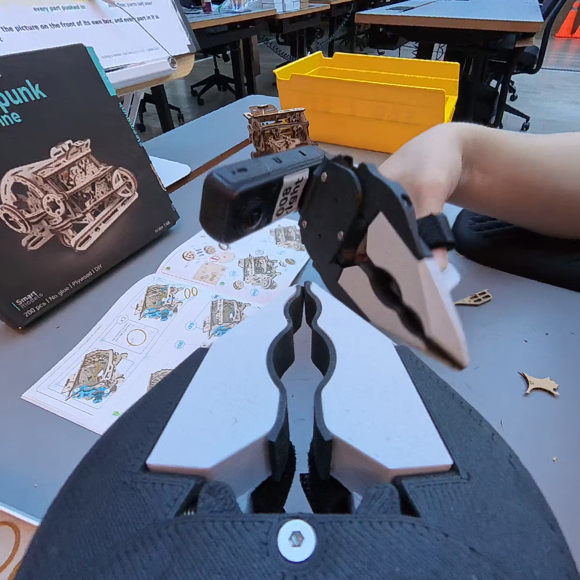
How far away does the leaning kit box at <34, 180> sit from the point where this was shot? ~28.9 centimetres
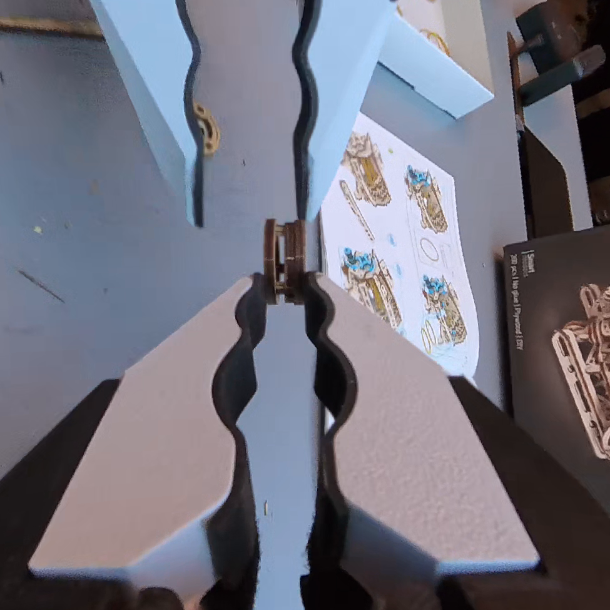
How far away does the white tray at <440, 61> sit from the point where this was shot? ~35.5 centimetres
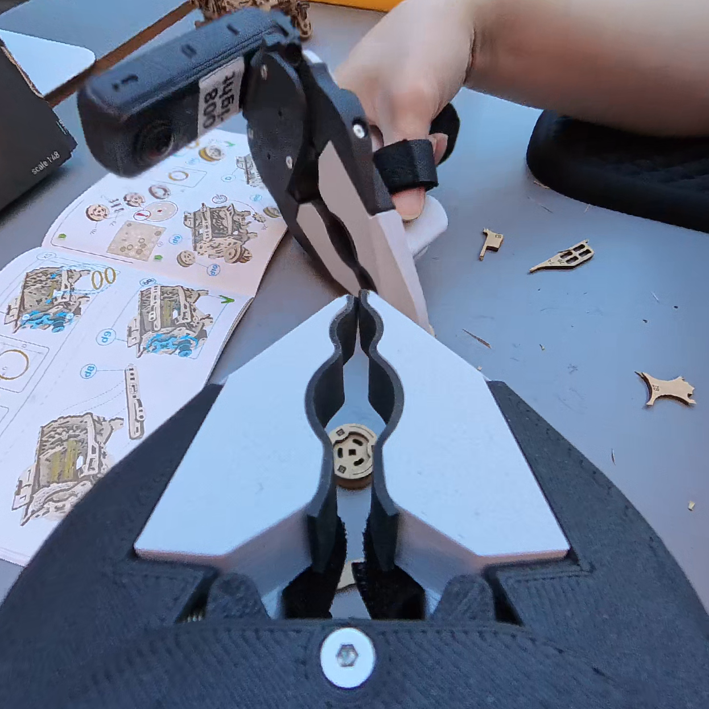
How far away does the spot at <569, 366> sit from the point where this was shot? ~23.9 centimetres
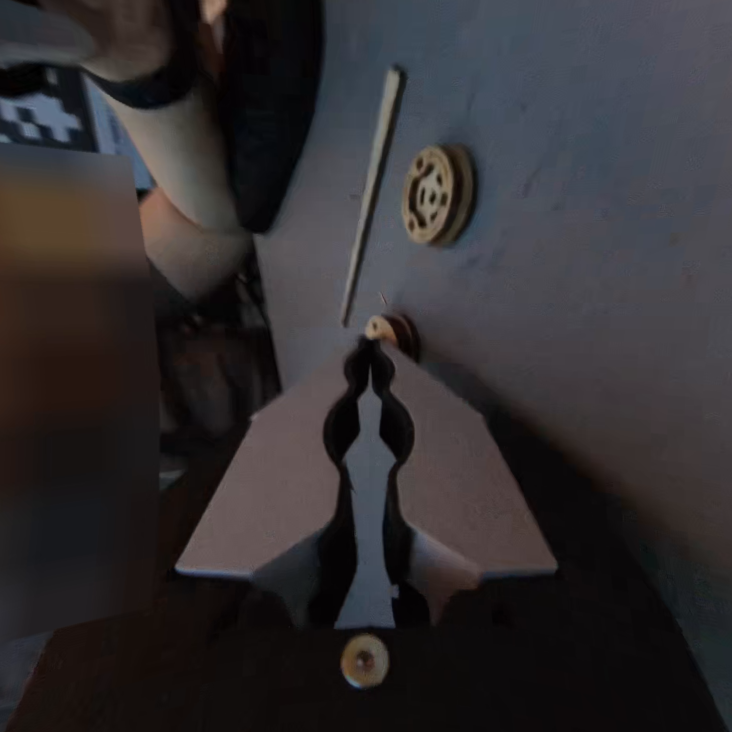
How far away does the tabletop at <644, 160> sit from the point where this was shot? ~8.0 centimetres
